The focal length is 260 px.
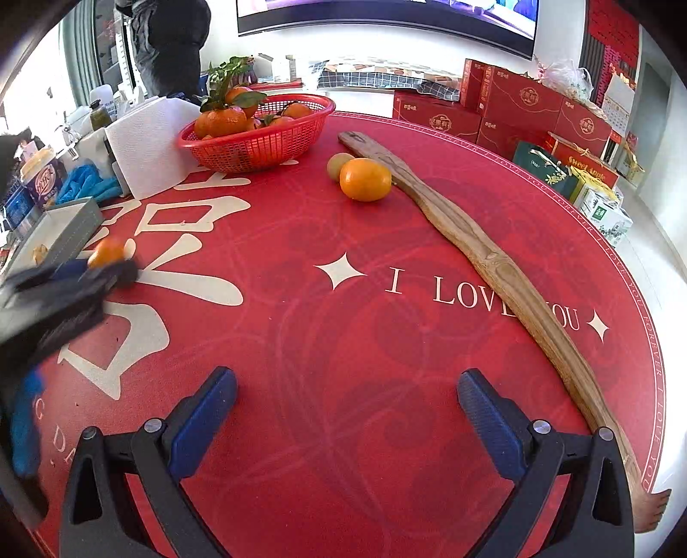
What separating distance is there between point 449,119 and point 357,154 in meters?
1.119

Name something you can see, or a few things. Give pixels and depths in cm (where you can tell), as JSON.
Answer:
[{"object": "red box", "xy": [586, 165]}, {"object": "red round tablecloth", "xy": [344, 344], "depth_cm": 12.4}]

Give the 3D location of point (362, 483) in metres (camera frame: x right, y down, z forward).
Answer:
(0.007, 0.076, 0.087)

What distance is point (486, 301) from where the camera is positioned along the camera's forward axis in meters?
0.139

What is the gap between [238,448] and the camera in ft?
0.306

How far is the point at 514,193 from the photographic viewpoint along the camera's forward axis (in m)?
0.217

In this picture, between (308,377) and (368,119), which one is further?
(368,119)

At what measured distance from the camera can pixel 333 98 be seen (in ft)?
3.806

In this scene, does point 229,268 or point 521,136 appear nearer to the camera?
point 229,268

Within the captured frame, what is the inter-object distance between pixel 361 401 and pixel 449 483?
0.055 metres

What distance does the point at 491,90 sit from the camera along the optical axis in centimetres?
79.0

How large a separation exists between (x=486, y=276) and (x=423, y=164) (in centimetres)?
15.1

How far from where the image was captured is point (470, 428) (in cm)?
9.8

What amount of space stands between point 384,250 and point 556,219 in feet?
0.651

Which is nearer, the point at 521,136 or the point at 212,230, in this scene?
the point at 212,230

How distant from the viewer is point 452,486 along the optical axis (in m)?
0.083

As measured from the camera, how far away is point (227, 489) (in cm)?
8.1

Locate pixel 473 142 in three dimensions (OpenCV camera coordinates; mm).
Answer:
(624, -742, 1039)
